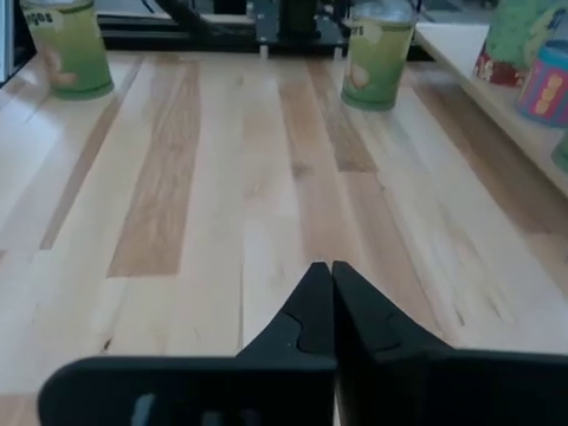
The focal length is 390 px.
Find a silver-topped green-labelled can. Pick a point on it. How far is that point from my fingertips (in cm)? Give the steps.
Where the fingertips would meet: at (323, 281), depth ≈ 10.9 cm
Silver-topped green-labelled can: at (62, 21), depth ≈ 37.3 cm
Forward = object depth - fingertip depth = 37.3 - 10.9 = 26.4 cm
Right of the fingertips ≈ -22.9 cm
Down from the fingertips ≈ -20.8 cm
Straight-line distance = √(forward² + right² + down²) = √(26.4² + (-22.9)² + (-20.8)²) = 40.7 cm
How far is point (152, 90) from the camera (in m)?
0.460
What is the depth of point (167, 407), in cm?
3.7
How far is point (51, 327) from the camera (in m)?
0.226
